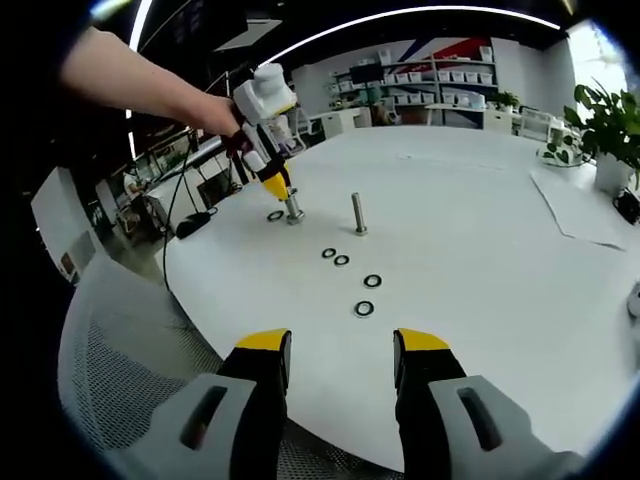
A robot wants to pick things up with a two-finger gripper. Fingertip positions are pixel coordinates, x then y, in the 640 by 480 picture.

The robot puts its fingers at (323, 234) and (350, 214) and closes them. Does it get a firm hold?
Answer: No

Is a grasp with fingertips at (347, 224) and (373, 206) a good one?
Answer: Yes

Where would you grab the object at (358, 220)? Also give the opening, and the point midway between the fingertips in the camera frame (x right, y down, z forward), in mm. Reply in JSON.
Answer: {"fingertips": [[346, 223], [370, 206]], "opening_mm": 50, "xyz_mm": [35, -33, 282]}

